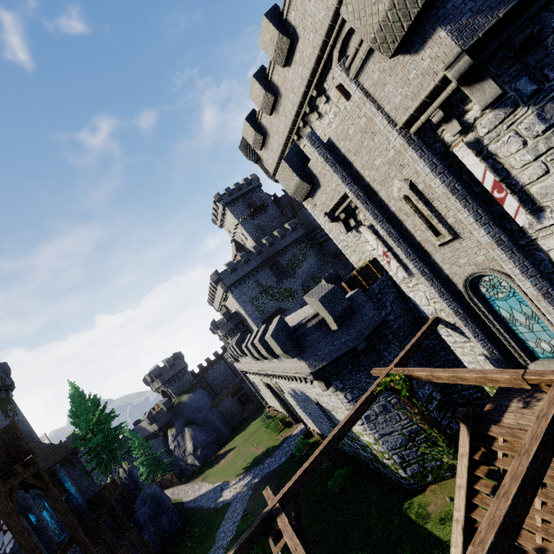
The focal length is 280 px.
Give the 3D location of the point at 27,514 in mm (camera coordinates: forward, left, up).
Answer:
(21125, 19046, -18121)

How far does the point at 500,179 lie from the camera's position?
298 inches

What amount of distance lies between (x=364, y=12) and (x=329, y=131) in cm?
846

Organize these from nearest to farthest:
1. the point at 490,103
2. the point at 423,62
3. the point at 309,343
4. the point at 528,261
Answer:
the point at 490,103
the point at 423,62
the point at 528,261
the point at 309,343

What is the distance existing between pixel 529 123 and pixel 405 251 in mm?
5046

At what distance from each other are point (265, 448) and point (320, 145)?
34.1 m

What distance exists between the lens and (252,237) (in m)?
59.0

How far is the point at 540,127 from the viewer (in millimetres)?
6547

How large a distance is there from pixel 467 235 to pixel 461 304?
2950 mm

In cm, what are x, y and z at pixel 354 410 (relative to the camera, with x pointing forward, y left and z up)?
(997, -279, -481)

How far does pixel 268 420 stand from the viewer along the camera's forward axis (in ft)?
133

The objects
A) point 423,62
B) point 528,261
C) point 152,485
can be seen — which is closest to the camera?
point 423,62

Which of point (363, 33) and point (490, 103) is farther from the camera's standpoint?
point (363, 33)

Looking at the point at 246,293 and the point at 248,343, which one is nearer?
the point at 248,343

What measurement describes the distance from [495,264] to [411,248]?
2681 mm

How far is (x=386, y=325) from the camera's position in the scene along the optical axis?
49.4 ft

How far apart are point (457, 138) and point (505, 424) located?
8900 mm

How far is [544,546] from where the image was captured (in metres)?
6.65

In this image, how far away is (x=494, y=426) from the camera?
884 centimetres

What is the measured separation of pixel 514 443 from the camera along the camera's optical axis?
26.9ft

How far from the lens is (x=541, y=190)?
705 centimetres

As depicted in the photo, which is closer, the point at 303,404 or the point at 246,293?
the point at 303,404

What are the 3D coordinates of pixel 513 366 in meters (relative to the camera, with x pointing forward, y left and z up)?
(10.33, -8.83, -3.34)
